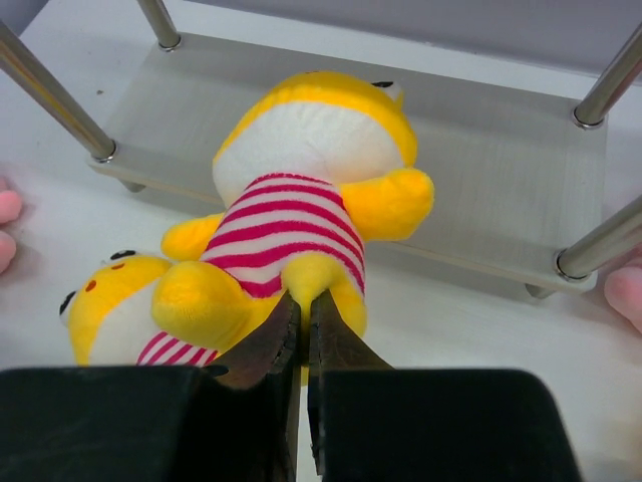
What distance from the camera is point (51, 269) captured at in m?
0.436

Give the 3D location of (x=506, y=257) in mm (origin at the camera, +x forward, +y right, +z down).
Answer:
(334, 155, 12)

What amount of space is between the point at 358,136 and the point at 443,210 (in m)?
0.188

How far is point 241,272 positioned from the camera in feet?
0.515

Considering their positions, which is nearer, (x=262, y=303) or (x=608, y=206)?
(x=262, y=303)

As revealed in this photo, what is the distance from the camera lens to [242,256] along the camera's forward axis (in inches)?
6.28

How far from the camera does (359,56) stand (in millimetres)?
517

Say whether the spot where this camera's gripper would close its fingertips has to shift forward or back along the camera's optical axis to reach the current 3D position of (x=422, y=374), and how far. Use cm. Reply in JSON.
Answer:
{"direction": "back", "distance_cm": 11.5}

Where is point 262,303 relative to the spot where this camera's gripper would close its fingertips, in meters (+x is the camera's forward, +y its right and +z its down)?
(0.003, -0.018, 0.004)

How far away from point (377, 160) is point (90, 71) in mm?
536

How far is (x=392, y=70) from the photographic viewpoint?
1.378 feet

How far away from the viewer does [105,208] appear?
461 millimetres

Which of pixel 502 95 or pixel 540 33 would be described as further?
pixel 540 33

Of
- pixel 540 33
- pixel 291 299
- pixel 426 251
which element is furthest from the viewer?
pixel 540 33

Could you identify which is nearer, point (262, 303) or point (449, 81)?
point (262, 303)

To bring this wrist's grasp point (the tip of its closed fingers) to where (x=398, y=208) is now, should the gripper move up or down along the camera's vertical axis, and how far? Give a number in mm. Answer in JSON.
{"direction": "up", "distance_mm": 35}

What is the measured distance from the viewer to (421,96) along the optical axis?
1.327ft

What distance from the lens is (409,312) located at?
1.271ft

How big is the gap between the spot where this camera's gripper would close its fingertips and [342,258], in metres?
0.021

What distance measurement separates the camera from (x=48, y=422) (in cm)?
3.2

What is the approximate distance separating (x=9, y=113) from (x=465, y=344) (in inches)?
25.22

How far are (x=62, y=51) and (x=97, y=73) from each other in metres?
0.079

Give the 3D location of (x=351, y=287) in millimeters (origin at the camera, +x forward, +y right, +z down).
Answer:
(152, 11, 17)

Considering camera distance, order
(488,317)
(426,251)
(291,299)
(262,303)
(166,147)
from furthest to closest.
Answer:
(166,147)
(488,317)
(426,251)
(262,303)
(291,299)

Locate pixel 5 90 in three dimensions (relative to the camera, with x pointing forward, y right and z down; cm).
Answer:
(54.7, -44.3, -21.3)

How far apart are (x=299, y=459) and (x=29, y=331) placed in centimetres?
44.7

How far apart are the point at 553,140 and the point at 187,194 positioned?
1.172 feet
